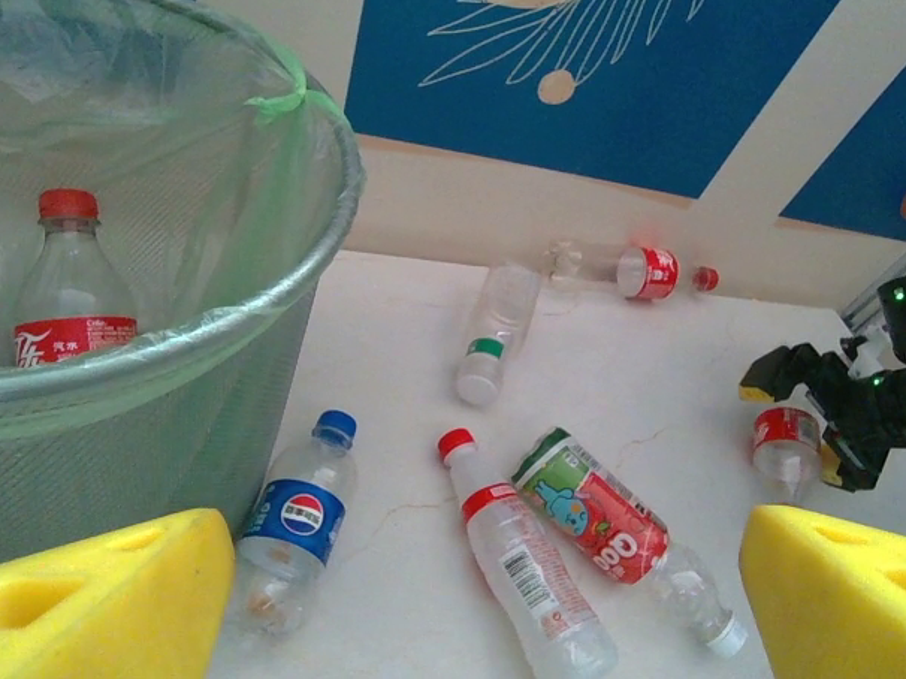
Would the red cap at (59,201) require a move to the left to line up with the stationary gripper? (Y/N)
N
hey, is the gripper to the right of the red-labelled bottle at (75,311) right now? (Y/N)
Y
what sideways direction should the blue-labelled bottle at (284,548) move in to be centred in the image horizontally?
right
